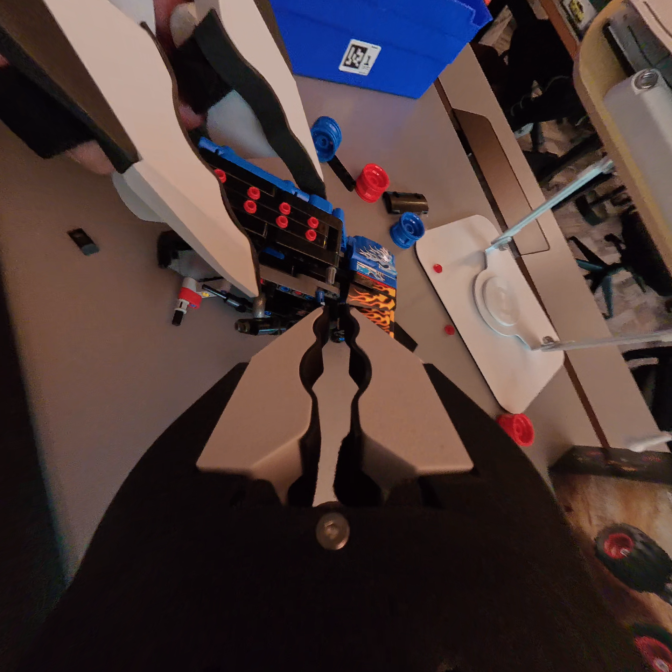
Tell me the distance from the camera to point 195,120.
A) 290 mm B) 143 mm
B)
distance from camera to point 651,209?
A) 192 mm B) 101 mm C) 53 mm
A)
Where along the depth axis is point 311,586, counting from the camera?
A) 25 mm B) 43 mm C) 74 mm
B)
How far does point 651,209 sit from point 313,260?
A) 236 mm B) 369 mm C) 577 mm
A)
Any idea how far point 311,586 is from point 195,120?
A) 626 mm B) 345 mm C) 190 mm D) 105 mm
C)
Estimate the camera's range to point 313,225.
A) 149 mm B) 64 mm C) 98 mm
A)
